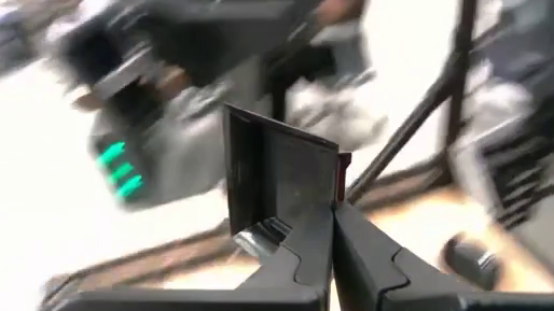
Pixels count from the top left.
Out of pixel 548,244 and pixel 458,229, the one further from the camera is pixel 548,244.
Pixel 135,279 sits 591 mm from the camera.
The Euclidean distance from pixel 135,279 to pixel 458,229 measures 547 mm.
